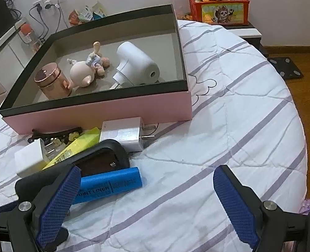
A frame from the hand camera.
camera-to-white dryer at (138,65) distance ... 23.0 centimetres.
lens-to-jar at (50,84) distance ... 25.1 centimetres.
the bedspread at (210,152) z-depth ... 19.1 centimetres.
